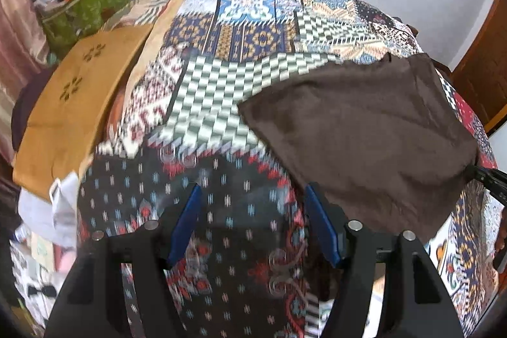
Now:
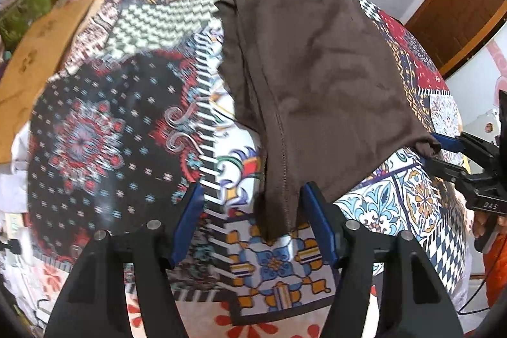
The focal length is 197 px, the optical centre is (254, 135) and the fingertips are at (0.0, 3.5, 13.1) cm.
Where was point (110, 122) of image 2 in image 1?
[192, 242]
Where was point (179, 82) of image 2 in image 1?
[284, 221]
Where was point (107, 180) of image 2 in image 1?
[193, 304]
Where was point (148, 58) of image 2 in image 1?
[238, 167]
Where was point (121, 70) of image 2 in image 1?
[199, 168]
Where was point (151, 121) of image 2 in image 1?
[250, 259]
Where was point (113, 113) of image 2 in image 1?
[195, 232]
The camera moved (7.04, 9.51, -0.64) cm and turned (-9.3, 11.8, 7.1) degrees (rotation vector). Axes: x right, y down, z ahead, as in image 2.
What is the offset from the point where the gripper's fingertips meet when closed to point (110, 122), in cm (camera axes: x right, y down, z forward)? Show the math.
In image 1: (192, 242)
Lens distortion: too large to triangulate
Estimated depth ~ 16.3 cm
Right of the camera ~ -14.8 cm
Down from the camera ~ -1.4 cm
From the fingertips = (right, down, depth) - fingertips = (-14.8, -1.4, 16.3) - (0.0, 3.5, 13.1) = (-14.8, -4.9, 3.2) cm
Is that point where the fingertips would close? no
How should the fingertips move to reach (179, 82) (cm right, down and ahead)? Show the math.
In image 1: (284, 221)
Lens distortion: too large to triangulate
Estimated depth ~ 17.5 cm
Right of the camera ~ -7.2 cm
Down from the camera ~ -5.1 cm
From the fingertips = (right, down, depth) - fingertips = (-7.2, -5.1, 17.5) - (0.0, 3.5, 13.1) = (-7.2, -8.6, 4.4) cm
Is that point where the fingertips would close? no
